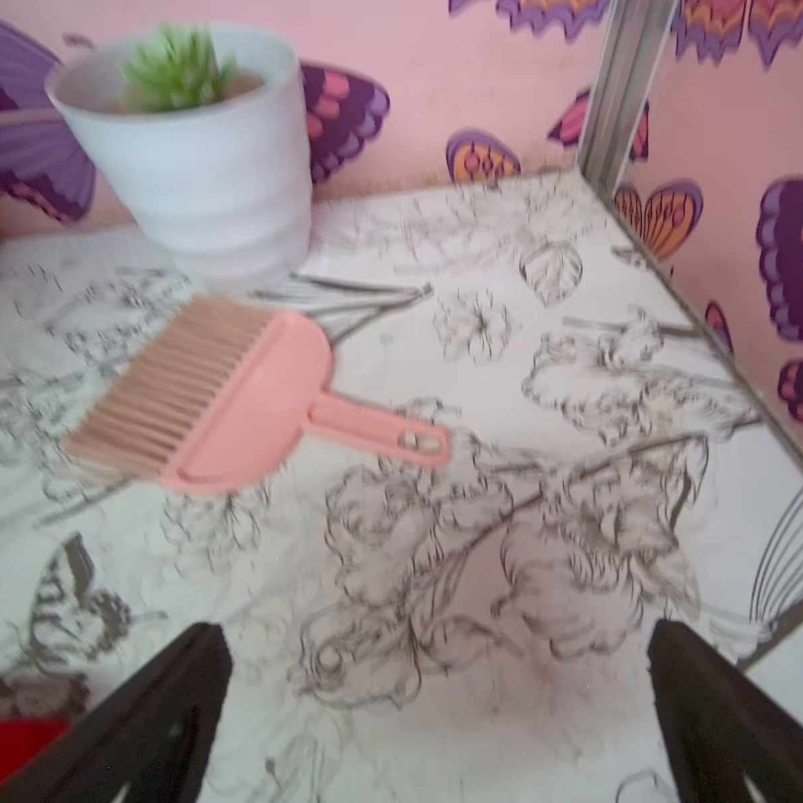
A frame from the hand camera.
The pink brush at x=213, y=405: left or right of the hand?
left
Approach-axis distance from fingertips to the pink brush, please. I need it in millimeters.
~153 millimeters
